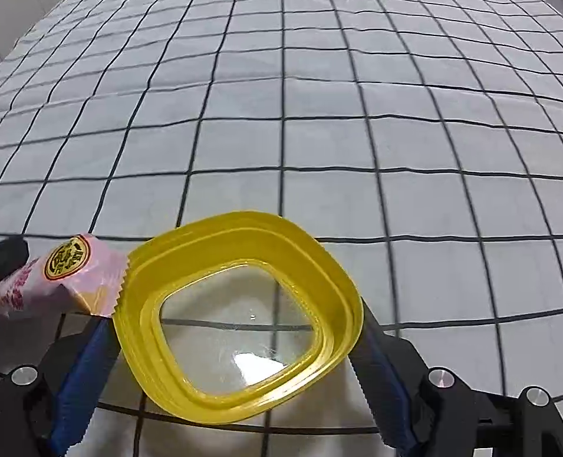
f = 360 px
Operator: Is the surface at [231, 248] at a shallower depth than the surface at [63, 209]? Write 1 for yes and 0 for no.
Robot: 1
Operator: i need the depth for the yellow lid at [238, 322]
Roughly is fine.
Robot: approx. 14 centimetres
Operator: Compute the norm of the vector from the surface at [63, 209] to the yellow lid at [238, 322]. Roughly is fine.
Robot: approx. 12 centimetres
Operator: From where the camera sits, does the surface at [210, 295] lie nearer than the surface at [306, 109]? Write 1 for yes and 0 for no.
Robot: 1
Operator: Using depth, how far is the surface at [524, 141] from the surface at [306, 109]? Roughly is fine.
Robot: approx. 14 centimetres
Operator: I'd like the distance from the camera to the surface at [341, 88]. Roughly is fine.
Robot: approx. 21 centimetres
Operator: the depth at the surface at [292, 420]? Roughly is fine.
Robot: approx. 12 centimetres
